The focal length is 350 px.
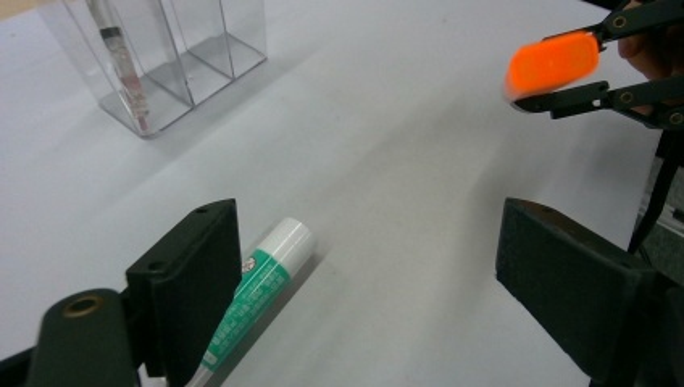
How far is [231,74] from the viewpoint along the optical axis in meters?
0.28

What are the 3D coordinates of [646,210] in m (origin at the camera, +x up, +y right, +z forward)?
(-0.012, 0.224, 0.256)

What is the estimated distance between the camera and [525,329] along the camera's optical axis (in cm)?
19.7

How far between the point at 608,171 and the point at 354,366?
24.7cm

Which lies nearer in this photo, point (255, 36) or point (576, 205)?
point (576, 205)

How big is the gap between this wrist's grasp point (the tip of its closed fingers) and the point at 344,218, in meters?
0.11

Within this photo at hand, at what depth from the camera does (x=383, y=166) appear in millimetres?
251

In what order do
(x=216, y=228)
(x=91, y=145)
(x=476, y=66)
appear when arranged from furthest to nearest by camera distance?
(x=476, y=66)
(x=91, y=145)
(x=216, y=228)

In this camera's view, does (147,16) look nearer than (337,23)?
Yes

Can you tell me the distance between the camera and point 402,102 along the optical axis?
29.1 centimetres

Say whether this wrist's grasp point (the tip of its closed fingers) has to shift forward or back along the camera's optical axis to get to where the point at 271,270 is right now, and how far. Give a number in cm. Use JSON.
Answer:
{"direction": "forward", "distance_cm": 6.4}

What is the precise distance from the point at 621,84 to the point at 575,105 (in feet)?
0.75

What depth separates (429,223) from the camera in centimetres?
23.0

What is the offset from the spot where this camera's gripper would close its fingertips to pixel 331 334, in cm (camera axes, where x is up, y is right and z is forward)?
(-6.7, -1.5, 7.3)

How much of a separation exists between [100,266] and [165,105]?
11.2cm

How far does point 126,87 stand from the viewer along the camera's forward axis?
8.24 inches

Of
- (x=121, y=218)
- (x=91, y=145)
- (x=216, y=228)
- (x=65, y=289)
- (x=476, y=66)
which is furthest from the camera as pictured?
(x=476, y=66)

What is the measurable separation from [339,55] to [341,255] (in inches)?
7.64

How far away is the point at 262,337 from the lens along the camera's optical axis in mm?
182

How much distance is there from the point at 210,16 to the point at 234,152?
9.0cm

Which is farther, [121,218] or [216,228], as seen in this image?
[121,218]

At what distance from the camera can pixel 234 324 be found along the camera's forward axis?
0.17 m

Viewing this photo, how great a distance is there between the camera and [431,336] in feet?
0.62

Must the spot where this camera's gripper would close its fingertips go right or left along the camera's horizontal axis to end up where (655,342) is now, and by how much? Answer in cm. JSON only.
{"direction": "right", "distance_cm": 4.3}

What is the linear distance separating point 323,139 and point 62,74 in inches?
8.30

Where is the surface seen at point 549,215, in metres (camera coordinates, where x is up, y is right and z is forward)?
(-0.005, 0.049, 0.083)

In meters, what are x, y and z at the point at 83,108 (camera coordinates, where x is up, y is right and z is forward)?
(0.062, -0.189, 0.254)
